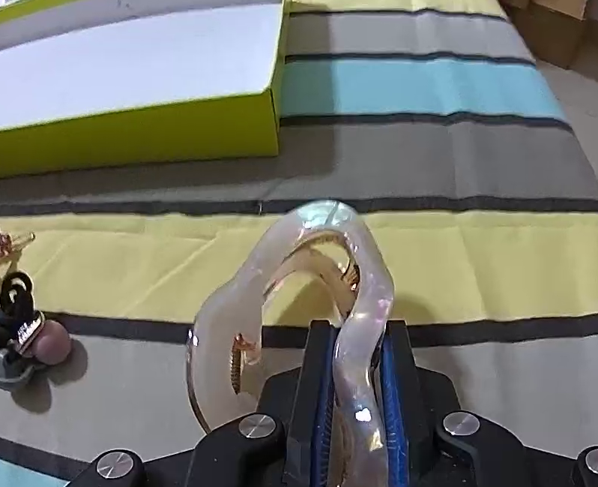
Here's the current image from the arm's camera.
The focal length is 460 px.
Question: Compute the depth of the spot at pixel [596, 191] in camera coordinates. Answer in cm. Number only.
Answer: 16.5

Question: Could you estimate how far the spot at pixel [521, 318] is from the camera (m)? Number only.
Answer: 0.139

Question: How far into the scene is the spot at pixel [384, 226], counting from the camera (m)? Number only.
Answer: 0.165

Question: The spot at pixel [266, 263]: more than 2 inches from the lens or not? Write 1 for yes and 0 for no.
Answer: 1

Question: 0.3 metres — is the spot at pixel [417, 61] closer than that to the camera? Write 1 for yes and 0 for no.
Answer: 1

